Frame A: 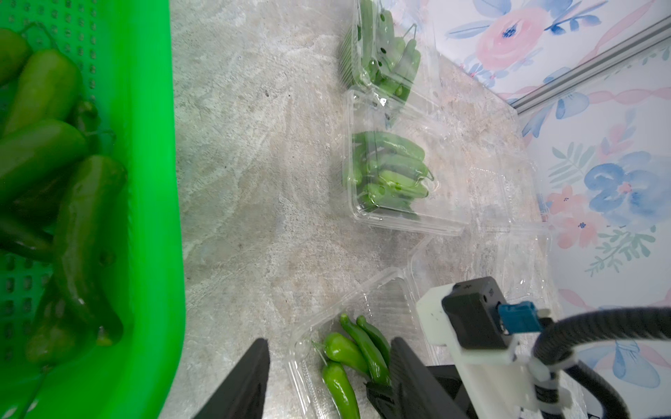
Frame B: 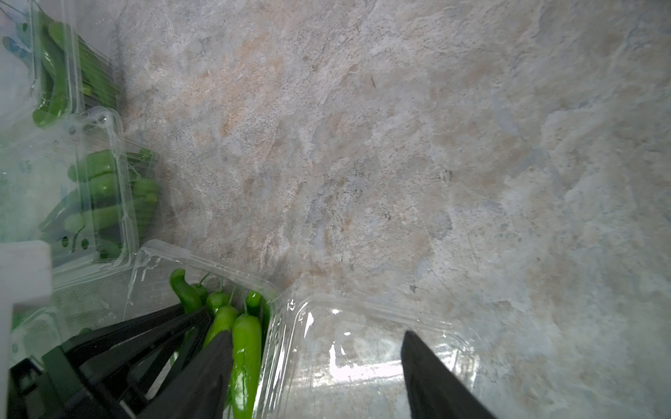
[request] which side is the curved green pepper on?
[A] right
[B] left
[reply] [B] left
